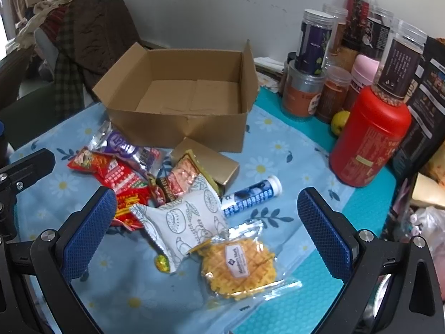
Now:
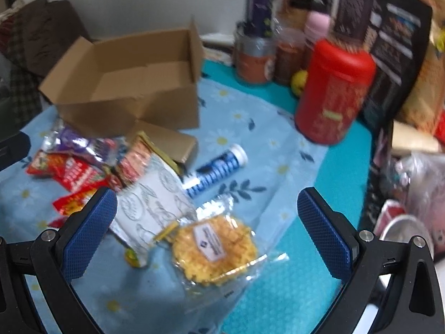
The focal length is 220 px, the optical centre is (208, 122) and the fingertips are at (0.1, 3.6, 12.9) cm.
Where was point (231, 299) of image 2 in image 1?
[244, 313]
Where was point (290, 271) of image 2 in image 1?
[299, 297]
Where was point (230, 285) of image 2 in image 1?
[247, 300]
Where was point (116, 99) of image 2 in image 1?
[168, 115]
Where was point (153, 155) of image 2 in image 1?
[199, 176]
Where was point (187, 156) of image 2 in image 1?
[228, 179]
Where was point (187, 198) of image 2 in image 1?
[224, 219]
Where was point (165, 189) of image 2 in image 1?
[208, 209]
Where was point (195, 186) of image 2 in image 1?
[231, 208]
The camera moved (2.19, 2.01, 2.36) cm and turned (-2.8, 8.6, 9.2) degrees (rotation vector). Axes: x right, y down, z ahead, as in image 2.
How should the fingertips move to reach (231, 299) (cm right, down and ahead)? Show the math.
Match in image 1: (244, 313)
Lens distortion: too large to triangulate
Depth ~ 16.5 cm
Right of the camera ~ 2.3 cm
Down from the camera ~ 17.5 cm
From the fingertips = (right, down, depth) - fingertips = (2.3, 17.5, 16.5) - (0.1, 3.6, 12.9) = (2.2, 13.9, 3.6) cm
Between the fingers? no
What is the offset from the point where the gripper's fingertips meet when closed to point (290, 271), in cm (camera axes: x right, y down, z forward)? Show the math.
Match in image 1: (299, 297)
Lens distortion: too large to triangulate
Depth ~ 18.4 cm
Right of the camera ~ 8.8 cm
Down from the camera ~ 15.9 cm
From the fingertips = (right, down, depth) - fingertips = (8.8, 15.9, 18.4) - (0.1, 3.6, 12.9) = (8.7, 12.3, 5.5) cm
Between the fingers? no
